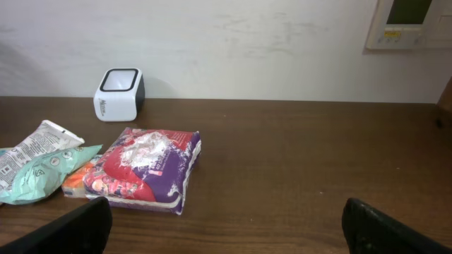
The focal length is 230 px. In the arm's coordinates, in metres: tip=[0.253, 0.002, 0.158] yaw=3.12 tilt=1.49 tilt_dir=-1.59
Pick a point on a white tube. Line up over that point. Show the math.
White tube: pixel (51, 138)
Spot straight below the gripper: below the image
Offset right in the image: about -0.290 m
Offset up in the image: about 0.253 m
Image right, in the arm's axes = (cos(yaw), sin(yaw)) = (cos(3.12), sin(3.12)) = (-1.000, 0.022)
Image up, in the arm's axes = (-sin(yaw), cos(yaw)) = (-0.022, -1.000)
Move = offset right * image right + offset up * image up = -0.290 * (-1.000, 0.022) + 0.253 * (-0.022, -1.000) = (0.284, -0.259) m
Target = tip + move = (0.253, 0.002) + (0.284, -0.259) = (0.537, -0.257) m
Length of the move = sqrt(0.284^2 + (-0.259)^2) = 0.384 m
Already lined up (within 0.02 m)? 0.384 >= 0.02, so no
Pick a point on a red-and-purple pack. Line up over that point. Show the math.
Red-and-purple pack: pixel (138, 175)
Spot straight below the gripper: below the image
Offset right in the image: about -0.103 m
Offset up in the image: about 0.144 m
Image right, in the arm's axes = (cos(yaw), sin(yaw)) = (cos(3.12), sin(3.12)) = (-1.000, 0.022)
Image up, in the arm's axes = (-sin(yaw), cos(yaw)) = (-0.022, -1.000)
Move = offset right * image right + offset up * image up = -0.103 * (-1.000, 0.022) + 0.144 * (-0.022, -1.000) = (0.100, -0.146) m
Target = tip + move = (0.253, 0.002) + (0.100, -0.146) = (0.353, -0.144) m
Length of the move = sqrt(0.100^2 + (-0.146)^2) = 0.177 m
Already lined up (within 0.02 m)? 0.177 >= 0.02, so no
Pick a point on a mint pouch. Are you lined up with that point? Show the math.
Mint pouch: pixel (39, 177)
Spot straight below the gripper: below the image
Offset right in the image: about -0.235 m
Offset up in the image: about 0.153 m
Image right, in the arm's axes = (cos(yaw), sin(yaw)) = (cos(3.12), sin(3.12)) = (-1.000, 0.022)
Image up, in the arm's axes = (-sin(yaw), cos(yaw)) = (-0.022, -1.000)
Move = offset right * image right + offset up * image up = -0.235 * (-1.000, 0.022) + 0.153 * (-0.022, -1.000) = (0.232, -0.158) m
Target = tip + move = (0.253, 0.002) + (0.232, -0.158) = (0.485, -0.156) m
Length of the move = sqrt(0.232^2 + (-0.158)^2) = 0.281 m
Lined up (within 0.02 m)? 0.281 >= 0.02, so no
